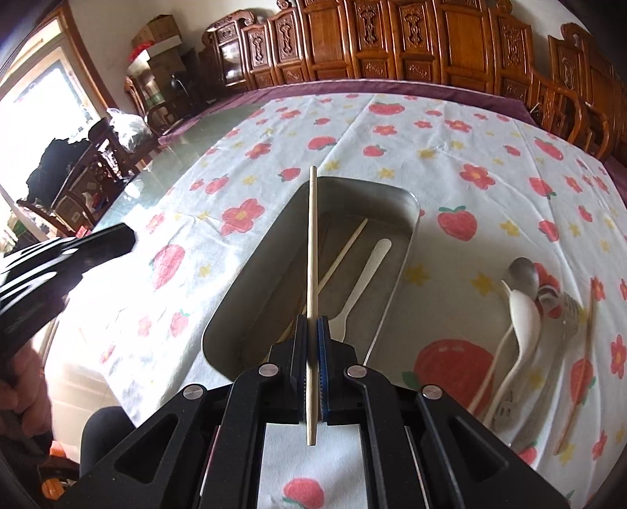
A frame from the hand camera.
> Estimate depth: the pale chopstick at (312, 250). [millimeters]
Depth: 146 millimeters.
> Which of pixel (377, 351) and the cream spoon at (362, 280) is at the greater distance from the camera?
The cream spoon at (362, 280) is the farther one.
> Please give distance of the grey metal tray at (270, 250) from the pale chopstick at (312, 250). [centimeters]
They're about 8.4 centimeters apart.
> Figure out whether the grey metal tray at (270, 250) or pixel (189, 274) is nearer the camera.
The grey metal tray at (270, 250).
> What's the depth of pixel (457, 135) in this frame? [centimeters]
Looks like 32.4 centimeters.
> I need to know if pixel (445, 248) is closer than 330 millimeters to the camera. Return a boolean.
True
